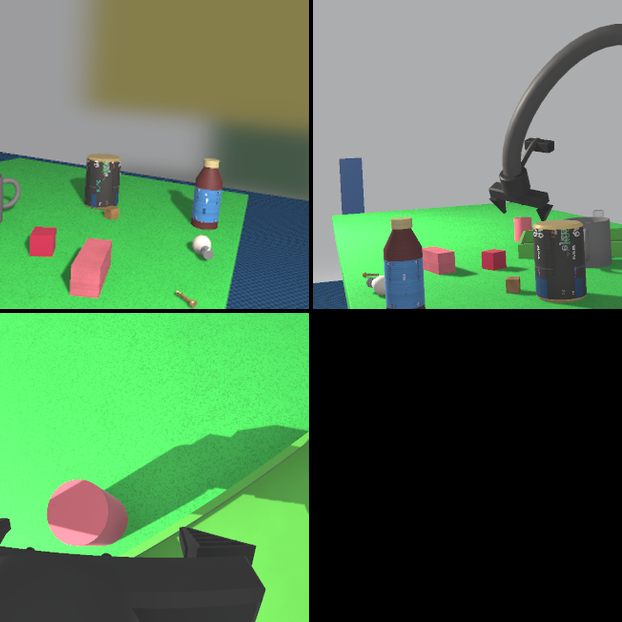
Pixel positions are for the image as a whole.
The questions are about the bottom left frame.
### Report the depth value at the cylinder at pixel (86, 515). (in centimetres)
The depth is 16.5 cm.

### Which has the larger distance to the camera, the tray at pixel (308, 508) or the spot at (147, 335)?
The spot at (147, 335) is the farther one.

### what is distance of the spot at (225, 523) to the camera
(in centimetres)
The spot at (225, 523) sits about 20.3 cm away.

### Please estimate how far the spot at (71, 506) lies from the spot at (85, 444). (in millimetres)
I'd say 86 mm.

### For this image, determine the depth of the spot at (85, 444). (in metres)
0.240 m, roughly.

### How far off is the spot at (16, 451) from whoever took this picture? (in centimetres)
24.9 cm from the camera.

